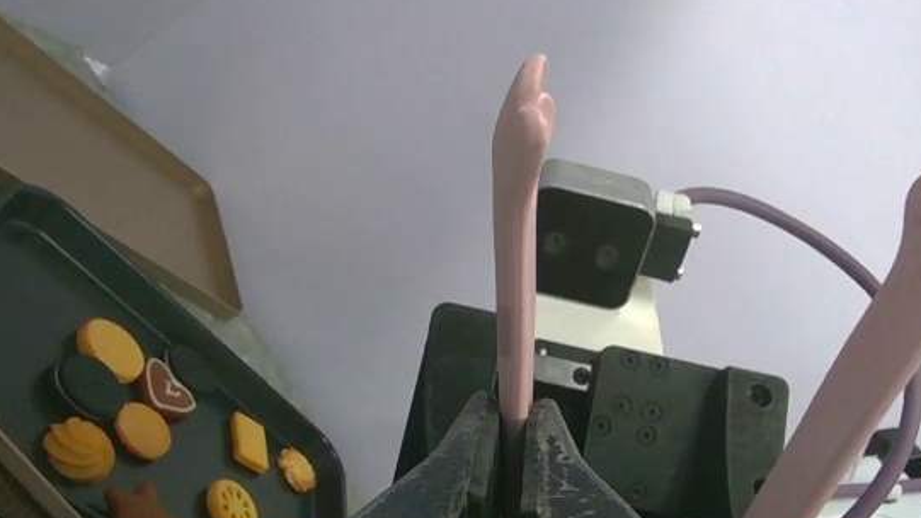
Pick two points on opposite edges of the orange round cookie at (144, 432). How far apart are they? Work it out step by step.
True size ≈ 3.9 cm
Edges: (121, 409), (165, 453)
Apparent size = √((165 − 121)² + (453 − 409)²) = 62 px
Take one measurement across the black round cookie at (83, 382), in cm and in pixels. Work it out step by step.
True size ≈ 4.5 cm
Edges: (62, 361), (117, 415)
Apparent size = √((117 − 62)² + (415 − 361)²) = 77 px
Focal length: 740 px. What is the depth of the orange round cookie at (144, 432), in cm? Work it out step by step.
Distance = focal length × true size / apparent size = 740 × 3.9 / 62 = 46.5 cm
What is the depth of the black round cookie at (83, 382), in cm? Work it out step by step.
Distance = focal length × true size / apparent size = 740 × 4.5 / 77 = 43.2 cm
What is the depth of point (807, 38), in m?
0.74
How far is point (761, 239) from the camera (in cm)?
74.8
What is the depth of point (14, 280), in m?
0.46
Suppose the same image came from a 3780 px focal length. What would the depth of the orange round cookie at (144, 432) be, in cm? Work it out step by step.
Distance = focal length × true size / apparent size = 3780 × 3.9 / 62 = 237.8 cm
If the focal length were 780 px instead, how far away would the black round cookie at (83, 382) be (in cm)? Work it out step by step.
Distance = focal length × true size / apparent size = 780 × 4.5 / 77 = 45.6 cm
